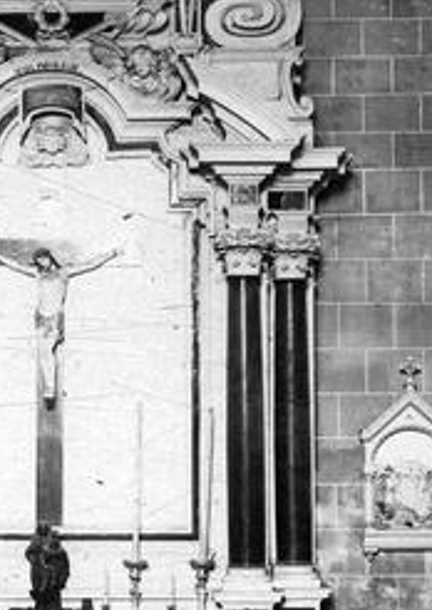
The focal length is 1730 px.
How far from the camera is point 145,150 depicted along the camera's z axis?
10452 millimetres

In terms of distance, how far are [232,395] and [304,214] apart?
1145 mm

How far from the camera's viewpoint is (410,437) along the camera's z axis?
10.4 m

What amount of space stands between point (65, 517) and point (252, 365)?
4.78 feet

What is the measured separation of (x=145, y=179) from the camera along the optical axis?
34.4 ft

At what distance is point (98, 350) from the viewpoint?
10.4m

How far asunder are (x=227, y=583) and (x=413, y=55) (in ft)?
11.1

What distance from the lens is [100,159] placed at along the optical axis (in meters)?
10.5

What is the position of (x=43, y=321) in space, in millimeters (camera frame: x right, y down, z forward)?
(-1030, 97, 10316)

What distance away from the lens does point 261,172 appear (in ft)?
33.2

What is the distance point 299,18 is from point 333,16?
0.34 metres

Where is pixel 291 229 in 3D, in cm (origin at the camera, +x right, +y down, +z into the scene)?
(44, -45, 1022)

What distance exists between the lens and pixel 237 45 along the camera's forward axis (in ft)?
33.9

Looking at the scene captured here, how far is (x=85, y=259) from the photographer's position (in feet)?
34.3

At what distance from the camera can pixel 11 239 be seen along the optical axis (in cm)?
1047

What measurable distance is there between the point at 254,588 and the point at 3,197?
277 cm

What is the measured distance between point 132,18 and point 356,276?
2059mm

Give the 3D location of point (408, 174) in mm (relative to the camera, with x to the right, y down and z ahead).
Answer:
(1162, -790, 10559)
